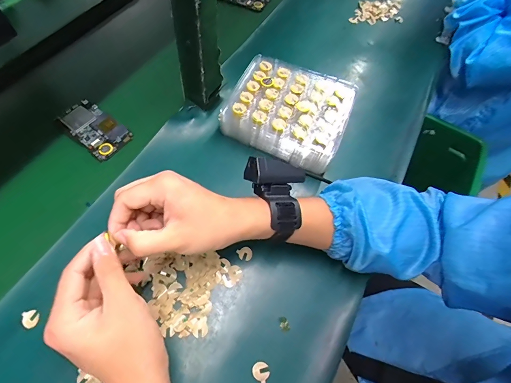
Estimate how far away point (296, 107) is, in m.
0.469
